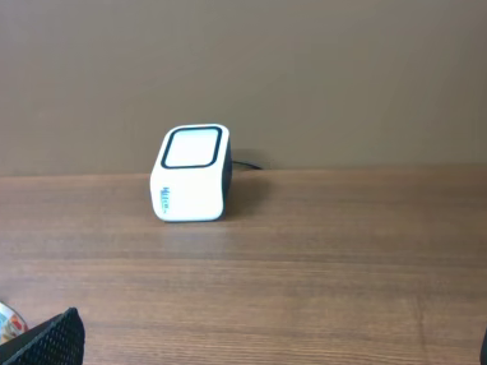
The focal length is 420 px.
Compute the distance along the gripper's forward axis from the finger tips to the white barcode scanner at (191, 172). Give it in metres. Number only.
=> 0.386
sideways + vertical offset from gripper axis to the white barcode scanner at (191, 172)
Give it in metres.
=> left 0.113, down 0.126
